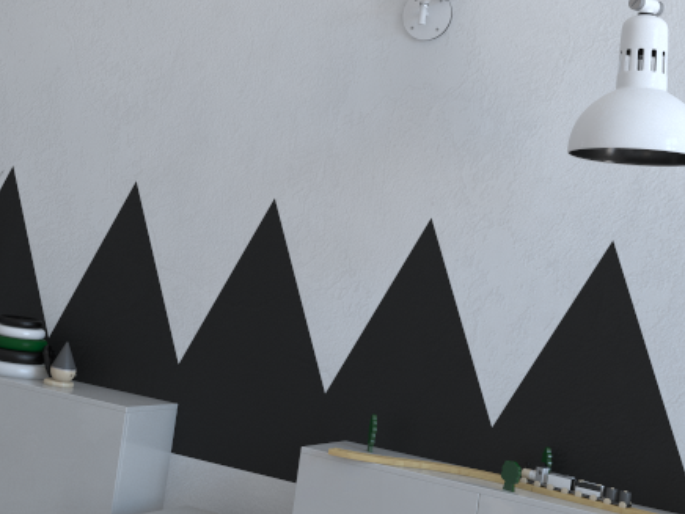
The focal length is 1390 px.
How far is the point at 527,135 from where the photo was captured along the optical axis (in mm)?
2416

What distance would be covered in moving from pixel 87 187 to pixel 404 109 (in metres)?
0.70

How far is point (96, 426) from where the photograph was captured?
8.35 feet

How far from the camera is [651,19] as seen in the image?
2.07 m

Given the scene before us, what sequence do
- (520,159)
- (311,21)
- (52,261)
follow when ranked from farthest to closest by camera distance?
(52,261) > (311,21) > (520,159)

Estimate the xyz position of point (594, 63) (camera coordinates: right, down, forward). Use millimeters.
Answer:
(422, -326, 2373)

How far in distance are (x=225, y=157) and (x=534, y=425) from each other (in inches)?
30.2

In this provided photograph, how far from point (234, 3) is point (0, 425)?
93cm

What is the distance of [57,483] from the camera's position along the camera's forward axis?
8.45 feet

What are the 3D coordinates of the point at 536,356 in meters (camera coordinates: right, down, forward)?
(0.32, 0.16, 2.39)

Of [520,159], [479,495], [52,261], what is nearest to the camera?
[479,495]

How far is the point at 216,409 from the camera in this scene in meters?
2.64

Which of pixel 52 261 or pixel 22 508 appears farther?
pixel 52 261

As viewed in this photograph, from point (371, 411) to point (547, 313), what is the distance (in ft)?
1.19

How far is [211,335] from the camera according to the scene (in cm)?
266

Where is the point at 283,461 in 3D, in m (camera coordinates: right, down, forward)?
(-0.11, 0.37, 2.58)

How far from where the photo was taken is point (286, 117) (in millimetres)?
2614

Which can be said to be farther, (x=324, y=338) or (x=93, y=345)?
(x=93, y=345)

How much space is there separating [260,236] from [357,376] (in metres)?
0.32

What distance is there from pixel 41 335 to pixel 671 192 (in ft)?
4.03

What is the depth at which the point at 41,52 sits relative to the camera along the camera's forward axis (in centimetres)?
287

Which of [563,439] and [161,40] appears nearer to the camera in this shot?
[563,439]

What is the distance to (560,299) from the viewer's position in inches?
93.6
